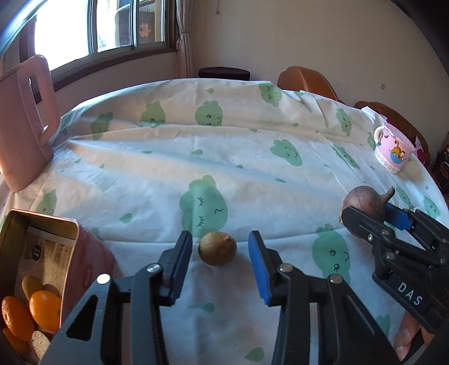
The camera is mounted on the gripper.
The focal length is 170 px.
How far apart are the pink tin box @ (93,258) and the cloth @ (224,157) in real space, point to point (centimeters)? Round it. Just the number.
17
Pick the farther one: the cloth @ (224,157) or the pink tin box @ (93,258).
cloth
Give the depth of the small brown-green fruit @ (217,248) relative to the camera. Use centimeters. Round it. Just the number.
11
